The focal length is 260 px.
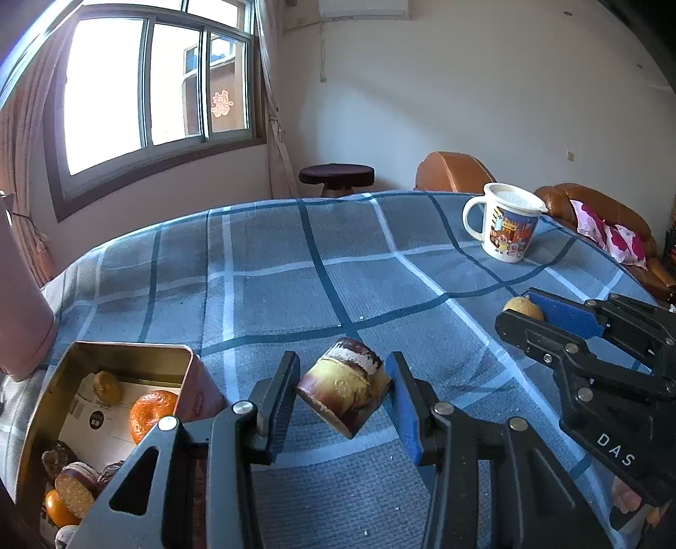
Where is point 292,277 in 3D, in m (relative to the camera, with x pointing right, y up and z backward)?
(-0.052, 0.015, -0.279)

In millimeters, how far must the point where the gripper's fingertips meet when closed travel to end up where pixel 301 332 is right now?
93

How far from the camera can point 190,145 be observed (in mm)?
1233

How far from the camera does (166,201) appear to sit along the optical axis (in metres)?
1.101

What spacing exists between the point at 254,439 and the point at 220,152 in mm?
1876

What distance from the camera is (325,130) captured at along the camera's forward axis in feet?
6.911

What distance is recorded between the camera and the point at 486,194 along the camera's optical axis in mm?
304

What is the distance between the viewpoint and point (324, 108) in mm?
1977

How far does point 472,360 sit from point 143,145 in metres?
1.572

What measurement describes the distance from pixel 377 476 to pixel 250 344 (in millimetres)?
138

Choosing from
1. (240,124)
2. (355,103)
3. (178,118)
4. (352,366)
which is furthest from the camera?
(355,103)

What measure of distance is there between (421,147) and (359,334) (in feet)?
7.678

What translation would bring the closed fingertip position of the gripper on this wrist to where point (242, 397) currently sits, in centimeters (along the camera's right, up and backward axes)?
(-6.8, -4.0, -3.1)

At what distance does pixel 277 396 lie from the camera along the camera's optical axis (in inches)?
3.30

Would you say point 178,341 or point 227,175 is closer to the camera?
point 178,341

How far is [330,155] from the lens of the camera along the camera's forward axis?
224.8 cm

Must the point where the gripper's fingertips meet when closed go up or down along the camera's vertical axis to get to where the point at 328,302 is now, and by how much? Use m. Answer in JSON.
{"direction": "up", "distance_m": 0.024}

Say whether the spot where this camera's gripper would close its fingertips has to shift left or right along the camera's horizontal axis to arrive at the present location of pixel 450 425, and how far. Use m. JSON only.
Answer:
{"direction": "right", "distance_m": 0.034}

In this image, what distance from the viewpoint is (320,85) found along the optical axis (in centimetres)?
184.3

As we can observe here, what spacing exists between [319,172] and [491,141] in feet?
5.244

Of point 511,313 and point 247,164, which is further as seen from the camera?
point 247,164

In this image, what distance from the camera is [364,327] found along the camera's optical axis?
22.3cm

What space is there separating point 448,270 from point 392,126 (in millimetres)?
2224

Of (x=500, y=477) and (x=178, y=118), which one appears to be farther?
(x=178, y=118)

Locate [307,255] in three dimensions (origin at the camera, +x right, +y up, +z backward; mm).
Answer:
(-39, 43, -306)

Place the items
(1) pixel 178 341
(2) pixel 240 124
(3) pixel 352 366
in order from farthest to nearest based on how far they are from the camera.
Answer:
(2) pixel 240 124 → (1) pixel 178 341 → (3) pixel 352 366

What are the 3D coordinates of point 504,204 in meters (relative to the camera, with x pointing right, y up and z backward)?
(0.214, 0.113, -0.277)
